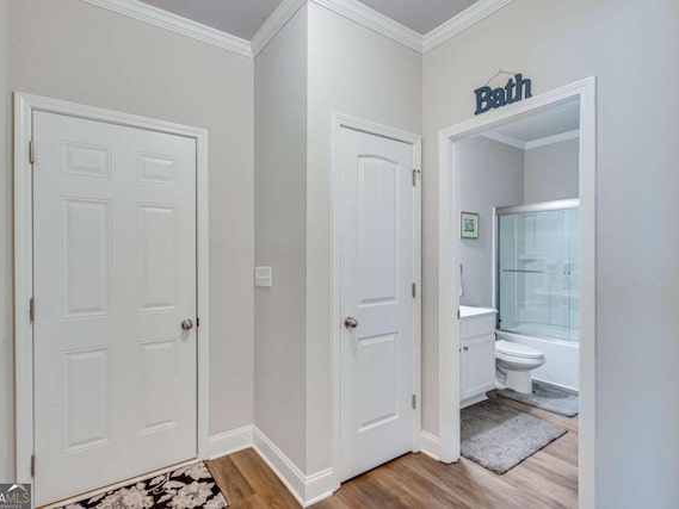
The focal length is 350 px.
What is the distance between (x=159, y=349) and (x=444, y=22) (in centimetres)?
270

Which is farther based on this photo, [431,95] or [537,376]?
[537,376]

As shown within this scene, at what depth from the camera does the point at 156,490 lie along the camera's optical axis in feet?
6.44

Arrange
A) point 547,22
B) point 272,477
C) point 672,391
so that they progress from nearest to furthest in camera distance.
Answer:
1. point 672,391
2. point 547,22
3. point 272,477

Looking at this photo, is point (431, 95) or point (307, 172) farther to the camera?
point (431, 95)

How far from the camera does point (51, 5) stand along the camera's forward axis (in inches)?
72.0

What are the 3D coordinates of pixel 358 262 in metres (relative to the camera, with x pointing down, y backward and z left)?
(0.05, -2.12, -0.12)

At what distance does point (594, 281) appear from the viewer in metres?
1.62

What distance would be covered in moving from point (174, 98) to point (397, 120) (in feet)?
4.65

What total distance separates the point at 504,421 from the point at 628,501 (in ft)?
4.41

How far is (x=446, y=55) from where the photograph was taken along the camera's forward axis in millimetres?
2274

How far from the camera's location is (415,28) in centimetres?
228

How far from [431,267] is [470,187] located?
190 cm

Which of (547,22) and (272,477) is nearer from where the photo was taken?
(547,22)

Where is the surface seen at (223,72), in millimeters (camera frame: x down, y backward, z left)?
(-1233, -2359, 782)

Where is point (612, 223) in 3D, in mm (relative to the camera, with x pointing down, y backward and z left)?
(-139, -1574, -1220)

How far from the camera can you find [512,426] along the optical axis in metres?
2.76

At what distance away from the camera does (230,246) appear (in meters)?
2.38

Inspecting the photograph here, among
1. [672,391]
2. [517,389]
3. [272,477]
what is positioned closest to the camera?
[672,391]

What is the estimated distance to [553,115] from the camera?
137 inches

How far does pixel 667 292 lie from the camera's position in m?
1.43

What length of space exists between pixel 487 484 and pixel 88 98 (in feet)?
10.3

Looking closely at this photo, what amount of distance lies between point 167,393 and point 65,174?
1385mm
